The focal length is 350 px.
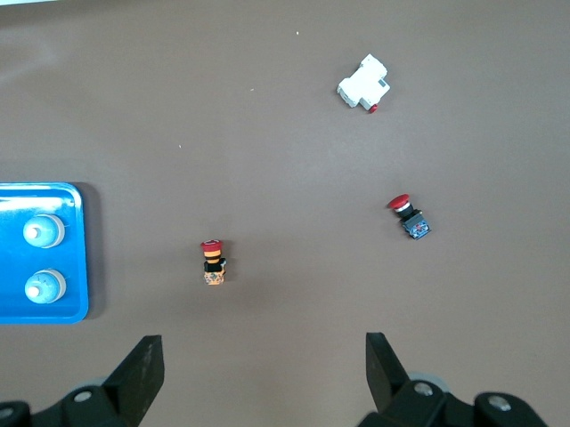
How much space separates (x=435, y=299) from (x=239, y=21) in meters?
0.621

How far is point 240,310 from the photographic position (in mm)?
655

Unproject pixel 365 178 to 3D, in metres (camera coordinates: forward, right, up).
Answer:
(0.626, 0.143, 0.066)

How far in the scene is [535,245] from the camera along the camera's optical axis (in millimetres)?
624

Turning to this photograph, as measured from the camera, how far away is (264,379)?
0.665 m

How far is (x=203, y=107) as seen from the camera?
627 mm

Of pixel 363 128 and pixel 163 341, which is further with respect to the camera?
pixel 163 341

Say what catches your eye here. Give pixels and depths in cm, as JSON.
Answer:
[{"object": "bells", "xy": [43, 230], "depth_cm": 61.7}, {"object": "tray", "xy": [75, 249], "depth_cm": 65.6}]

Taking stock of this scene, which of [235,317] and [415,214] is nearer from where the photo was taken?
[415,214]

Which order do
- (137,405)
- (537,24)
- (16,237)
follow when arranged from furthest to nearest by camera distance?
1. (16,237)
2. (537,24)
3. (137,405)

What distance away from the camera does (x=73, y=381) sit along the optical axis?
2.232 feet

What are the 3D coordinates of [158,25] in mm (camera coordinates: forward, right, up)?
(618, -233, 343)

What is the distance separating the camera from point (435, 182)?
622mm

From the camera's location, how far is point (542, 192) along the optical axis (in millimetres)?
616

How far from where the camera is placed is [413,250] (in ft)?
2.079

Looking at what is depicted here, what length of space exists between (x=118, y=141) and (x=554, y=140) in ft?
2.595

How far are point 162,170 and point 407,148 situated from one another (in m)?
0.450
